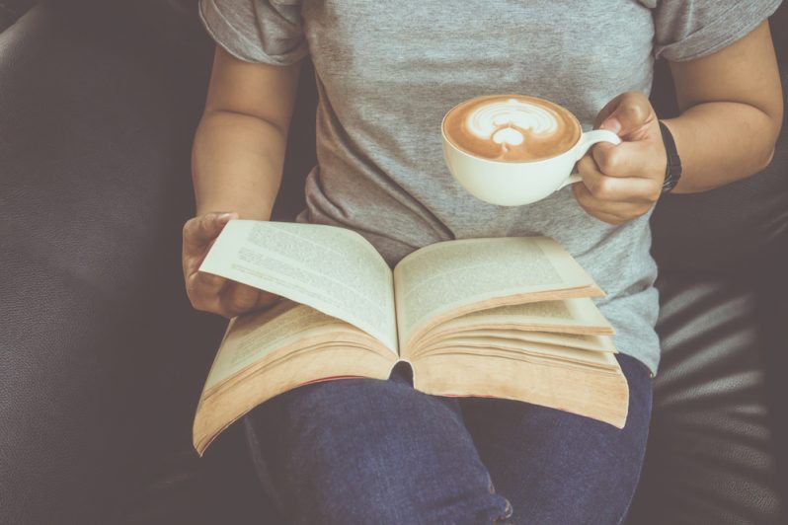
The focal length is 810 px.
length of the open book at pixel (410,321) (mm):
295
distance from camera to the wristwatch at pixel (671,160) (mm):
610
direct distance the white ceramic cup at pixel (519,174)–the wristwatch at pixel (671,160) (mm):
155
